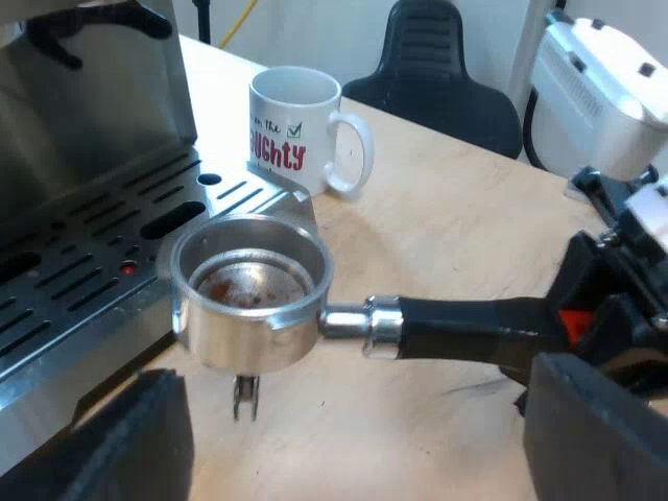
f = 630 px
(1) Camera-to-spot at pixel [623, 121] range? No need to be exact.
Solution: ~0.19 metres.
(2) Along the viewing direction, how far away is the spot at pixel [459, 296]? No need to be exact.
Solution: ~0.50 metres.
(3) Estimate the distance between the camera and the spot at pixel [51, 132]. No need to be exact.
Solution: ~0.43 metres.
